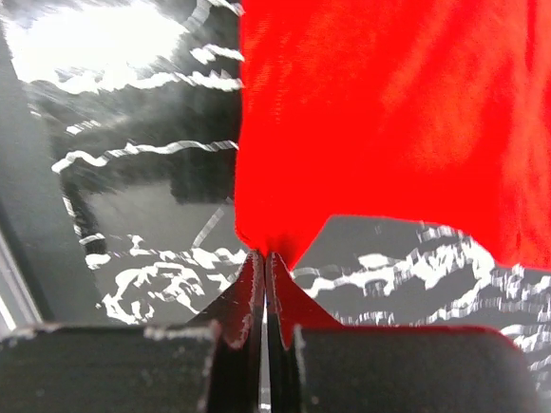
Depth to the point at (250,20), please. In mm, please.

Close to 137 mm.

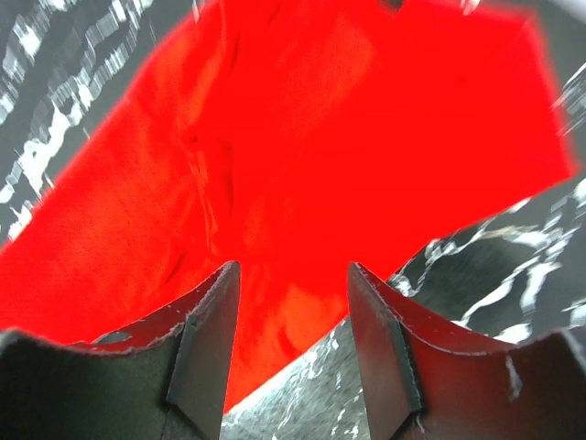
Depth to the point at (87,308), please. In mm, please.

Close to 268 mm.

